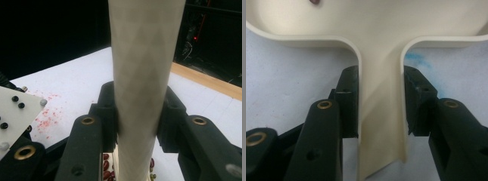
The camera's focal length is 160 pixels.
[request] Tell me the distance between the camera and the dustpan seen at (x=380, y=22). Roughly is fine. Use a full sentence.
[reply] The dustpan seen at (x=380, y=22) has a depth from the camera of 0.10 metres.
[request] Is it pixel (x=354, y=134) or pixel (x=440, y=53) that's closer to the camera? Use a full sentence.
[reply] Comparing pixel (x=354, y=134) with pixel (x=440, y=53), the nearer to the camera is pixel (x=354, y=134).
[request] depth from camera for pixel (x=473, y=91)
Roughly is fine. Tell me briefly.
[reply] The range from the camera to pixel (x=473, y=91) is 0.11 metres.
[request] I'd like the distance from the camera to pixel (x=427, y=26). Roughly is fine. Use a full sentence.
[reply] From where the picture was taken, pixel (x=427, y=26) is about 0.10 metres away.
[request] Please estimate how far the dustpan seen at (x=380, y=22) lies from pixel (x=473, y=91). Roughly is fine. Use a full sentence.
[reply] Taking depth into account, the dustpan seen at (x=380, y=22) and pixel (x=473, y=91) are 0.08 metres apart.
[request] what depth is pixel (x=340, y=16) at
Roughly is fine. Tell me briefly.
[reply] The camera depth at pixel (x=340, y=16) is 0.10 metres.
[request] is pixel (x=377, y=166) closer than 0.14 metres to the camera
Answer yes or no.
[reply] Yes.
